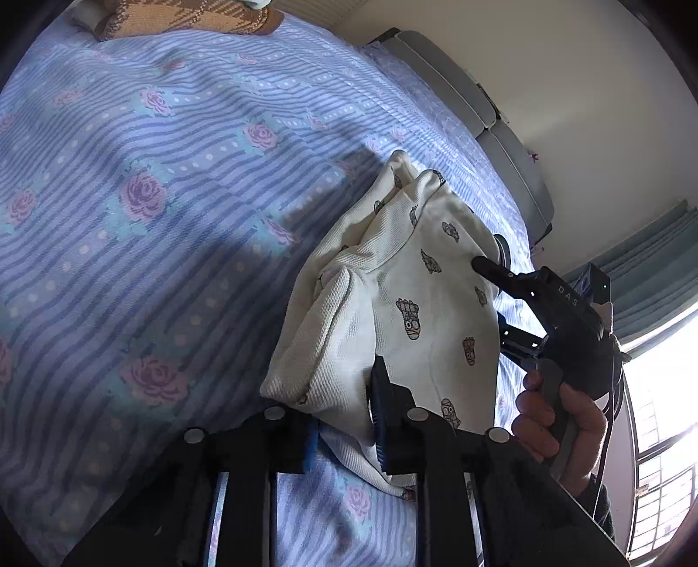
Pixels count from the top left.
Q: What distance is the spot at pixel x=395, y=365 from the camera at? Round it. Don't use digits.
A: five inches
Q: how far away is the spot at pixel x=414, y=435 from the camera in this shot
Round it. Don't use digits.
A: three inches
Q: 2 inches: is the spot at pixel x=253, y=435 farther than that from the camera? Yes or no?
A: yes
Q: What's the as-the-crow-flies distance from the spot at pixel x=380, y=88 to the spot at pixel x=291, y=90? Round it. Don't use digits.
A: thirteen inches
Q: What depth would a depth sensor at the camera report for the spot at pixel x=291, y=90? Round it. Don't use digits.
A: seven inches
